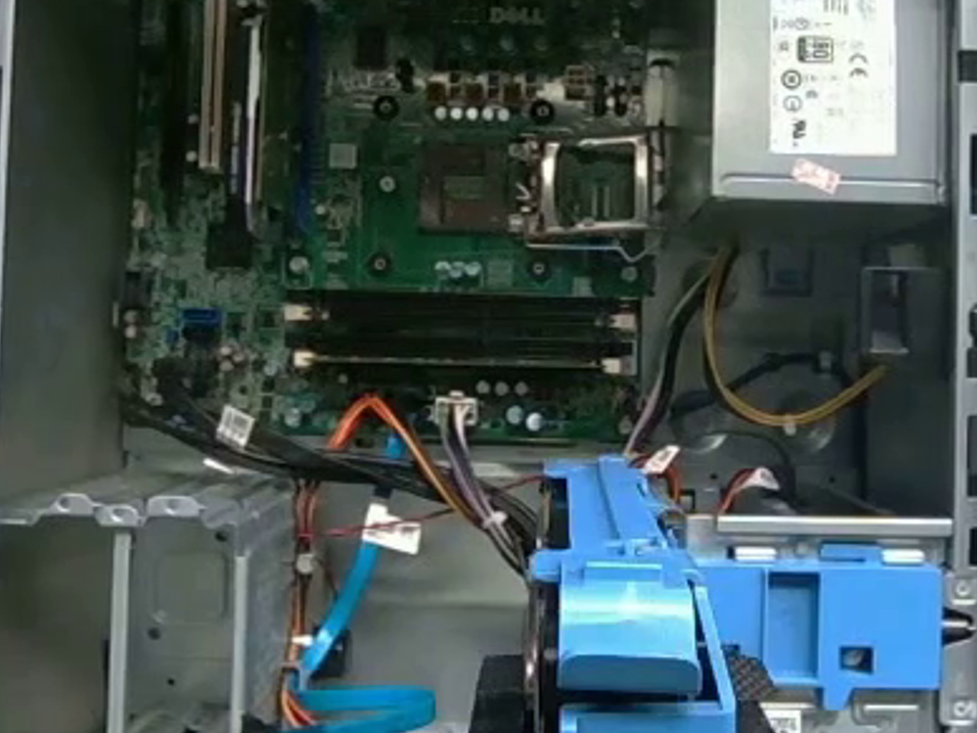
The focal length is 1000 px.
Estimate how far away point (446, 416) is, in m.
0.442
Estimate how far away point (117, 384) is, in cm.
45.9
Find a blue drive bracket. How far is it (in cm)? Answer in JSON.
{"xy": [839, 623], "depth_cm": 31.6}
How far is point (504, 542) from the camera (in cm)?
40.9
